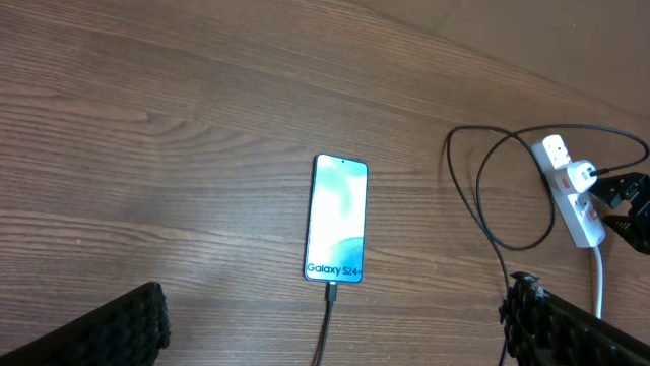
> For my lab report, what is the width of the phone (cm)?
Somewhere near 7.4 centimetres.
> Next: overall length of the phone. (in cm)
Looks like 15.6 centimetres.
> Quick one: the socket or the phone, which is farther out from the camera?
That would be the socket.
